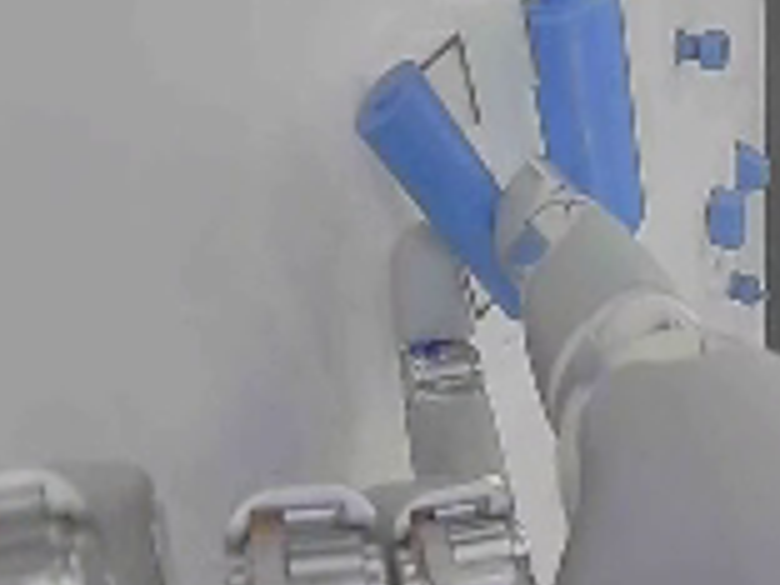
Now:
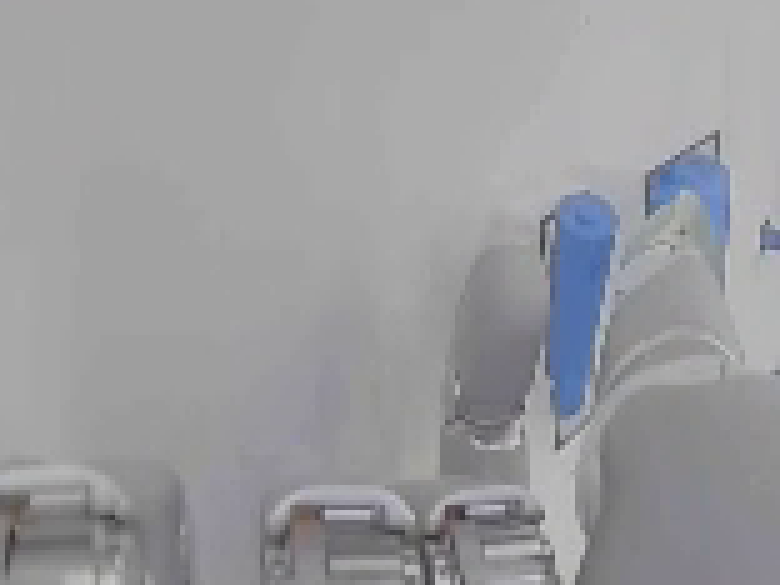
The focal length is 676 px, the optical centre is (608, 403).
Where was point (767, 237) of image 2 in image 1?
[681, 47]
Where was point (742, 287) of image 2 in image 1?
[659, 108]
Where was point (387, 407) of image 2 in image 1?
[292, 305]
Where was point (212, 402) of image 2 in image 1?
[100, 353]
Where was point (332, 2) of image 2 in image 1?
out of view
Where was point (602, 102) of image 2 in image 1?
out of view
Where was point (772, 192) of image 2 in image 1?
out of view
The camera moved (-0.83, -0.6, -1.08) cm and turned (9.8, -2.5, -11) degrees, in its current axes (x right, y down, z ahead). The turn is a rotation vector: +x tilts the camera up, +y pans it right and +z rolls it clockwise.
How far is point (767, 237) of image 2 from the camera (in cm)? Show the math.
Same point in image 1: (681, 47)
Lens distortion: too large to triangulate
Depth by eye ≈ 27.5 cm
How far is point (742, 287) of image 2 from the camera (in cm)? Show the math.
Same point in image 1: (659, 108)
Lens distortion: too large to triangulate
Depth by eye ≈ 28.2 cm
